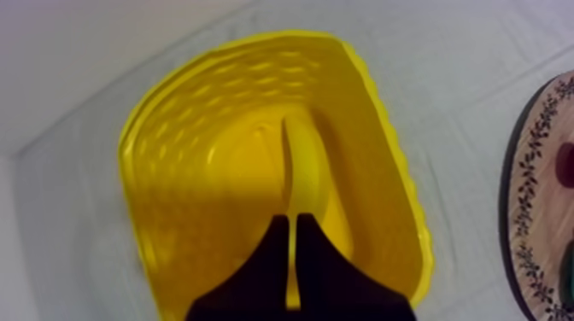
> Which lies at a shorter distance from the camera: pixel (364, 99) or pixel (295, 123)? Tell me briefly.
Looks like pixel (364, 99).
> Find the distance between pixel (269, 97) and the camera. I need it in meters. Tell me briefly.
Somewhere near 0.302 m.
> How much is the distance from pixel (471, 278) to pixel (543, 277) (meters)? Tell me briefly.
About 0.087 m.
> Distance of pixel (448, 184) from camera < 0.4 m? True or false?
true
